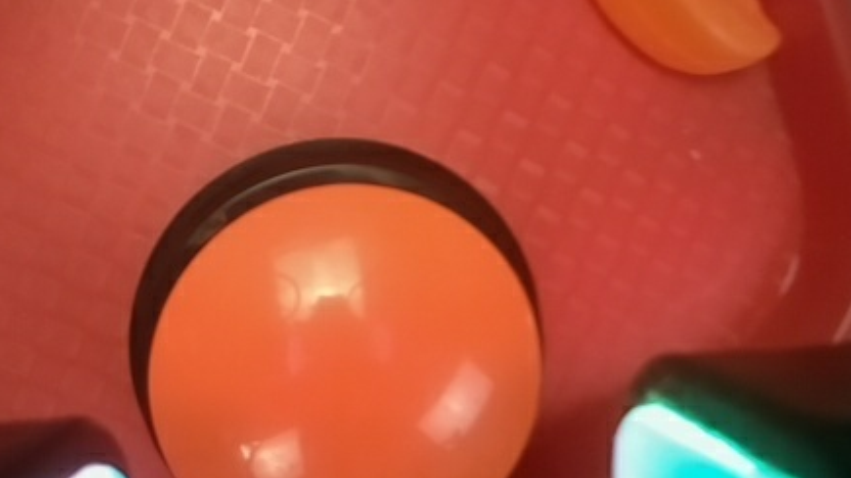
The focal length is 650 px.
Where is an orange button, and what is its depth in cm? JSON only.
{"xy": [343, 369], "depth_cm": 10.8}
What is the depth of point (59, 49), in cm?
12.8
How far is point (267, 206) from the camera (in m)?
0.107
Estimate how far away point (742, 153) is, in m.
0.147
